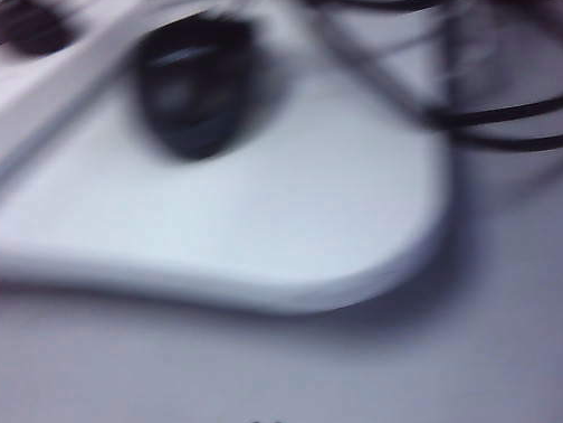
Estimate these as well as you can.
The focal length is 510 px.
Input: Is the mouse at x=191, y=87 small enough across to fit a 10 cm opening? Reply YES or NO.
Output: YES
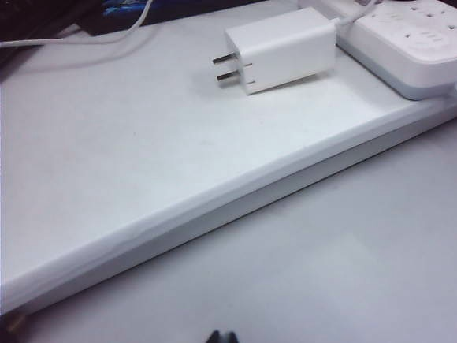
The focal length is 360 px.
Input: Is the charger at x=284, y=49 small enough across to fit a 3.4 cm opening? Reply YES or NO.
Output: NO
